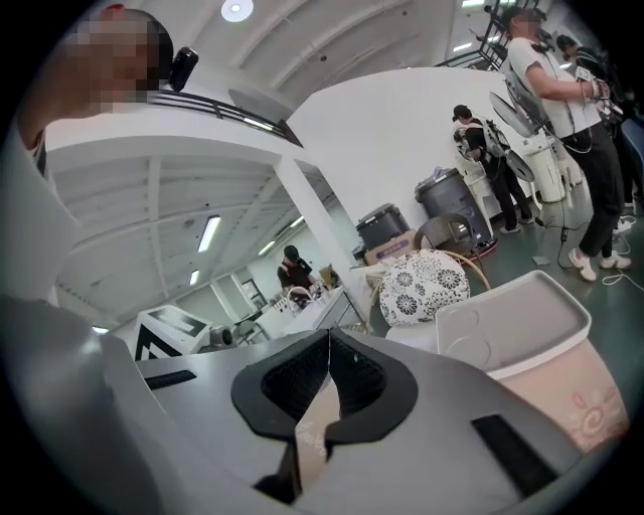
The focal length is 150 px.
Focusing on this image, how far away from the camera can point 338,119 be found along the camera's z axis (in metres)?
2.08

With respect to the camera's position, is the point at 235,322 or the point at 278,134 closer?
the point at 278,134

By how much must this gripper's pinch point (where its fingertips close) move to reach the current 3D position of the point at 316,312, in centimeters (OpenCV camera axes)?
(-8.5, 49.9, 133.0)

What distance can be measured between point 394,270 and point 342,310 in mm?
1096

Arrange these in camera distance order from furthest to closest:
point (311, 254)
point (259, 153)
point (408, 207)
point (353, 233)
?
point (311, 254)
point (353, 233)
point (408, 207)
point (259, 153)

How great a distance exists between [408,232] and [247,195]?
270.8 cm

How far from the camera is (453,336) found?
0.26 metres

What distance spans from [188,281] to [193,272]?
3.189ft

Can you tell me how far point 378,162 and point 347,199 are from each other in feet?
2.60

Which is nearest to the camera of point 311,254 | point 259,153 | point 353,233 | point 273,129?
point 259,153

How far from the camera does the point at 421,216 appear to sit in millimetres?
2018

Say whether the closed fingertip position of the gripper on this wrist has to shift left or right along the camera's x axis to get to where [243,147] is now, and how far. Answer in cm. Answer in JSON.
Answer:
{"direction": "left", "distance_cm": 85.4}

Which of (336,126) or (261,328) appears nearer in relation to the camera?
(336,126)

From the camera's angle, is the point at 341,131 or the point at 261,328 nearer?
the point at 341,131

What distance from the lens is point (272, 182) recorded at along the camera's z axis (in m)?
2.56

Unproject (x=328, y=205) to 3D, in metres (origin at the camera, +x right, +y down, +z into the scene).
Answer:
(0.081, -1.491, 4.356)

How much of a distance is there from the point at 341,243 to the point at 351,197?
102.8 cm

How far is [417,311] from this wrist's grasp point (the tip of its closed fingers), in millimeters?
659

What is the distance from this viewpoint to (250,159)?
1.48 meters

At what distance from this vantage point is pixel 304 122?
2362mm

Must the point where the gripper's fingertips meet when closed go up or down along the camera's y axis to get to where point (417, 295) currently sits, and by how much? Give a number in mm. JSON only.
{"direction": "down", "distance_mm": 120}

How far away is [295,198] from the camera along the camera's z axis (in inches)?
76.16

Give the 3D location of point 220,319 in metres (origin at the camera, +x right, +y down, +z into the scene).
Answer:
(-3.584, 2.164, 4.375)

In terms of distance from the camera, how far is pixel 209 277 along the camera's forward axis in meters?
4.40

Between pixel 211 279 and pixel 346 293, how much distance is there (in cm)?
504.7

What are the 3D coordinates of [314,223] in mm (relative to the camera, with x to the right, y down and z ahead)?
(-146, -416, 1923)

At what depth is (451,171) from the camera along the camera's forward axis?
3.869 ft
